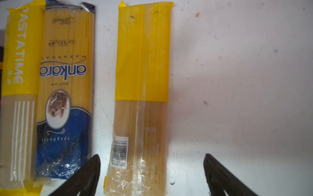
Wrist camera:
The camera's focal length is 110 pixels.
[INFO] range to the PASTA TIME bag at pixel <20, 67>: 174 millimetres
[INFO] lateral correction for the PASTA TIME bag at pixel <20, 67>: Left by 204 millimetres
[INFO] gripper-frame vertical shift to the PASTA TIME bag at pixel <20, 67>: Up by 49 millimetres
